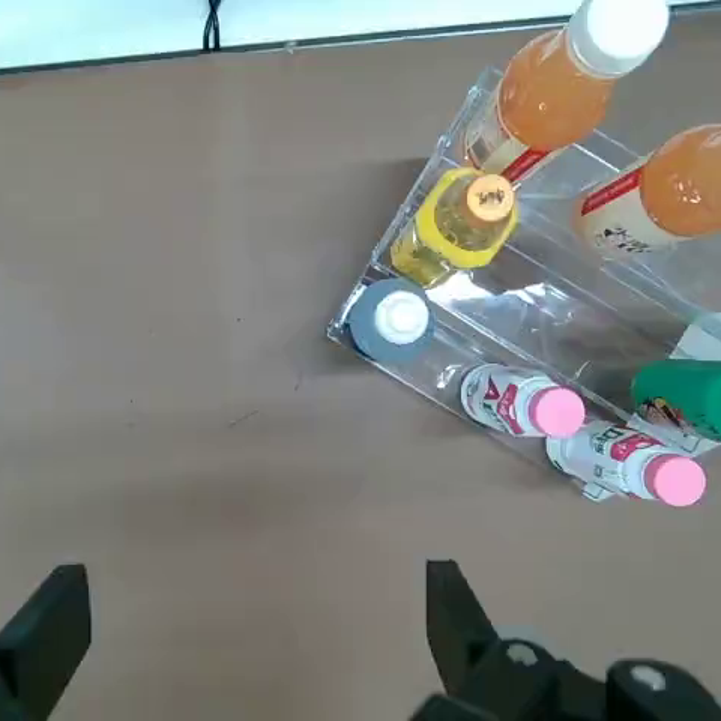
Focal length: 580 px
| distance, fingertips to the green bottle @ (715,398) | 17.0 inches |
